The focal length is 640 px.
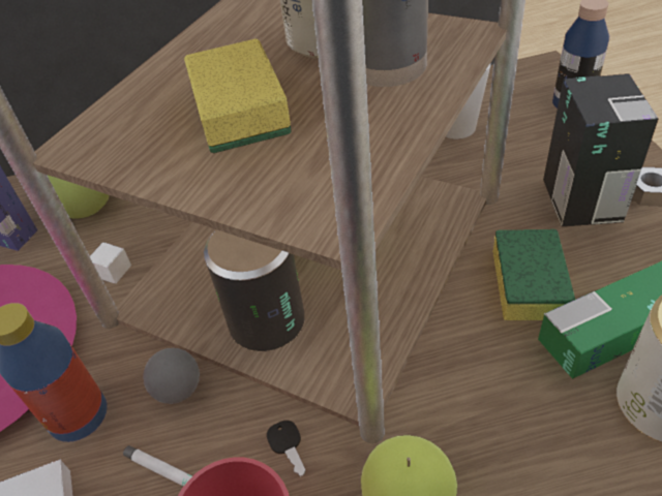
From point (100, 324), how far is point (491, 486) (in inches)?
15.64

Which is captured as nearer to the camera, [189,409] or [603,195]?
[189,409]

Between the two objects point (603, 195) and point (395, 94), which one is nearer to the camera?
point (395, 94)

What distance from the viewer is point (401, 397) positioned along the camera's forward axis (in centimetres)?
55.2

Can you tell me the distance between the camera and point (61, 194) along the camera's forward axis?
2.300ft

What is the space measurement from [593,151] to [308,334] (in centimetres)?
31.6

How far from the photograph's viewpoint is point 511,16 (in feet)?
1.803

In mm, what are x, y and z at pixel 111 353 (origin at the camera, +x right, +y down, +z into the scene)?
(-213, 103, 610)

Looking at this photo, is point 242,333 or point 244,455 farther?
point 242,333

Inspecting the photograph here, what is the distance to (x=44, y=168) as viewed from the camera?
48.3 centimetres

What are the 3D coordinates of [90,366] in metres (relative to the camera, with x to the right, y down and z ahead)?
(-0.230, 0.113, 0.602)

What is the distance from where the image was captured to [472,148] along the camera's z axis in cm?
77.8

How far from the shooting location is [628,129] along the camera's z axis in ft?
1.921

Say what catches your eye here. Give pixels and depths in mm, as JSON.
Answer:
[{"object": "bottle", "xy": [583, 44], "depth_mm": 743}, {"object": "sponge", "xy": [237, 95], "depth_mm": 466}, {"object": "box", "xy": [630, 301], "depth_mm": 554}]

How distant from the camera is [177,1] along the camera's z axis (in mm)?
886

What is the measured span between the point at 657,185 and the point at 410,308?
31.6 cm

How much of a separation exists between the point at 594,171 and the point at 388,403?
29.9 centimetres

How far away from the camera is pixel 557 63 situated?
0.889 meters
